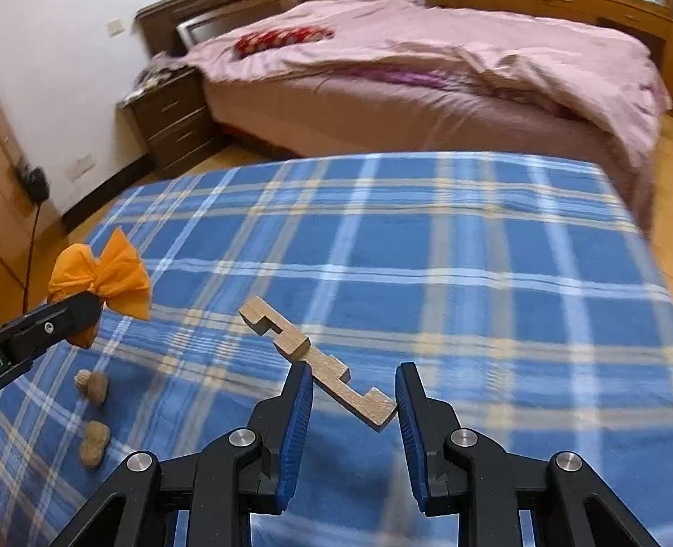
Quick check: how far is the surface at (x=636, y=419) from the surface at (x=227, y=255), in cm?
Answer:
roughly 28.6 cm
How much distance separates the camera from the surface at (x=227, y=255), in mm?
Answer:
roughly 258 mm
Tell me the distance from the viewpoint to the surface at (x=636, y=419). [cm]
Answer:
roughly 11.2 cm
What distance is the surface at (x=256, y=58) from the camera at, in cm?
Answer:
roughly 126.6 cm
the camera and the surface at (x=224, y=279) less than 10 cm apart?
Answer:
nope
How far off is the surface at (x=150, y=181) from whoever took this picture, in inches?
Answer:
roughly 69.9 in
